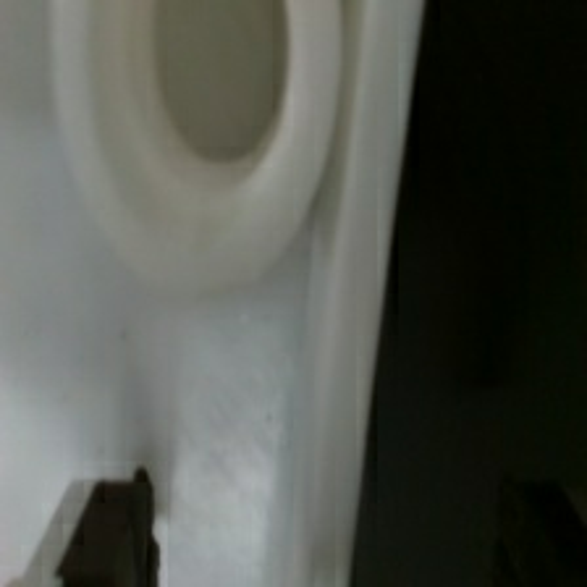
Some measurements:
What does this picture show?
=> A blurry close-up shows a pale surface with a white rounded ring and a raised white edge, next to a very dark area, with dark gripper tips at the bottom.
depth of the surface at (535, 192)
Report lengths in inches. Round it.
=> 3 in.
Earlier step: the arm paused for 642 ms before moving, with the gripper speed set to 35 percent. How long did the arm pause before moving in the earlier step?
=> The arm paused for 642 ms.
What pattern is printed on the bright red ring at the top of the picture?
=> The ring is white rather than red, and no printed pattern is visible on it.
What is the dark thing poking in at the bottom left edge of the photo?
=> Probably a gripper finger
